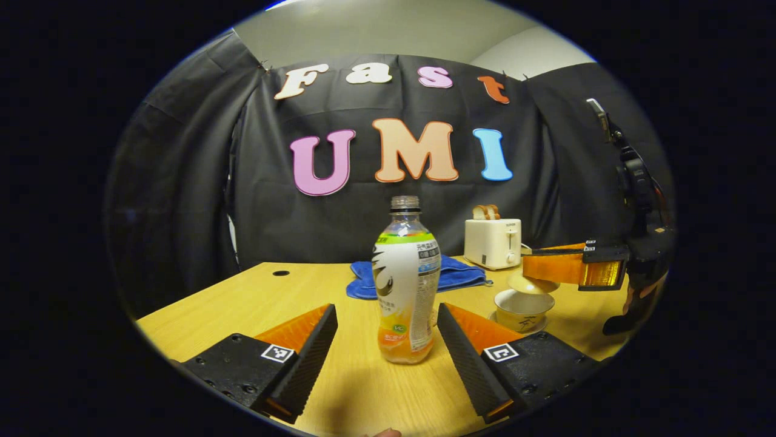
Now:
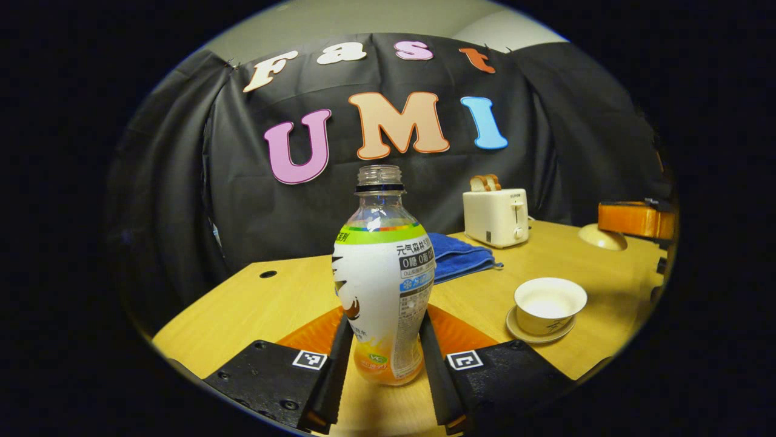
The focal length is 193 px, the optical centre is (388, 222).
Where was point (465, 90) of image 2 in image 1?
[479, 121]
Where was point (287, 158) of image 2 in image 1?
[310, 171]
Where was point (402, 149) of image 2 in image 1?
[416, 175]
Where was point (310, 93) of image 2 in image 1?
[338, 111]
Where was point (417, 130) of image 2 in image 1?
[430, 158]
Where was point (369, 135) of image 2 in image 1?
[387, 159]
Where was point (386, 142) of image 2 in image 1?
[402, 168]
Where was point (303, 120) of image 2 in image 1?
[329, 137]
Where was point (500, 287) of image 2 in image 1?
[488, 300]
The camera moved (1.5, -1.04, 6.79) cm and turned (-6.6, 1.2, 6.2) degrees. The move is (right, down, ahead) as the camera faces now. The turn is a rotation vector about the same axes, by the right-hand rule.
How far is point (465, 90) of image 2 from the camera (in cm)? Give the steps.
Match in image 1: (479, 121)
Lens distortion: too large to triangulate
Depth ~ 62.8 cm
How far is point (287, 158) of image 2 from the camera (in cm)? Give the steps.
Match in image 1: (310, 171)
Lens distortion: too large to triangulate
Depth ~ 59.9 cm
